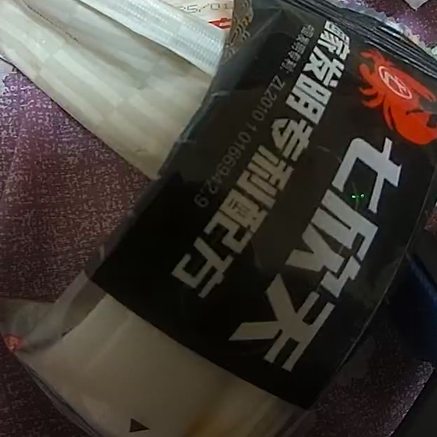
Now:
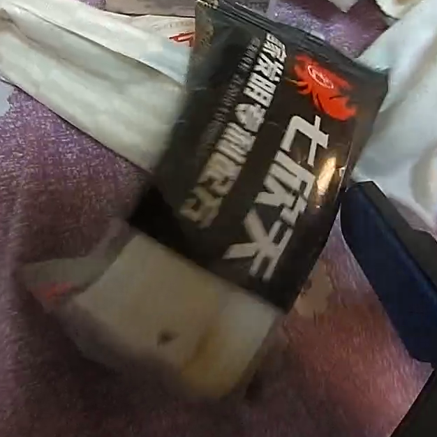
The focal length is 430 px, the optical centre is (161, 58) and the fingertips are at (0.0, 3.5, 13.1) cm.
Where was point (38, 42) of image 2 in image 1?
[42, 14]
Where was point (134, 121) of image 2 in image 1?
[153, 125]
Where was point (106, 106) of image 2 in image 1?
[120, 102]
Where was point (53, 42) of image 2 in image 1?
[60, 15]
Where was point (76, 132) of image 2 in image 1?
[81, 130]
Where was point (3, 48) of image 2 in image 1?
[1, 18]
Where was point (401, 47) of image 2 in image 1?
out of view
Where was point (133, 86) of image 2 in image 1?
[157, 80]
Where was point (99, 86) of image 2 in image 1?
[114, 76]
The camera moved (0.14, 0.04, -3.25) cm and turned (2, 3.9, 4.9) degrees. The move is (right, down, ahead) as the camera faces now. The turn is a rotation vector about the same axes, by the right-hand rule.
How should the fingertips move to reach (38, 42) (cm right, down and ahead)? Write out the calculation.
In image 1: (42, 14)
Lens distortion: small
Corrected for the turn = (42, 14) rotated by (-2, -3.9, -4.9) degrees = (7, 40)
Parallax in x = 7 - 38 = -31 px
Pixels from centre = 7 - 161 = -154 px
Depth = (focal length · move right - pixels from centre · move ahead) / parallax = (430 · 0.14 - (-154) · (-3.25)) / (-31) = (60.2 - 500.5) / (-31) = -440.3 / (-31) = 14.2 cm
Right of the camera = (x - centre x) · depth / focal length = (38 - 161) · 14.2 / 430 = -4.1 cm
Down from the camera = (y - centre y) · depth / focal length = (42 - 58) · 14.2 / 430 = -0.5 cm
Offset = (right, down, depth) - fingertips = (-4.1, -0.5, 14.2) - (0.0, 3.5, 13.1) = (-4.1, -4.0, 1.1) cm
Between the fingers? no
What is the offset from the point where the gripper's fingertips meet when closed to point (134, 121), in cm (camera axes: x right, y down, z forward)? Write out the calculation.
In image 1: (153, 125)
Lens distortion: small
Corrected for the turn = (153, 125) rotated by (-2, -3.9, -4.9) degrees = (130, 142)
Parallax in y = 142 - 121 = 21 px
Pixels from centre = 142 - 58 = 84 px
Depth = (focal length · move down - pixels from centre · move ahead) / parallax = (430 · 0.04 - 84 · (-3.25)) / 21 = (17.2 - (-273)) / 21 = 290.2 / 21 = 13.8 cm
Right of the camera = (x - centre x) · depth / focal length = (134 - 161) · 13.8 / 430 = -0.9 cm
Down from the camera = (y - centre y) · depth / focal length = (121 - 58) · 13.8 / 430 = 2.0 cm
Offset = (right, down, depth) - fingertips = (-0.9, 2.0, 13.8) - (0.0, 3.5, 13.1) = (-0.9, -1.5, 0.7) cm
Between the fingers? maybe
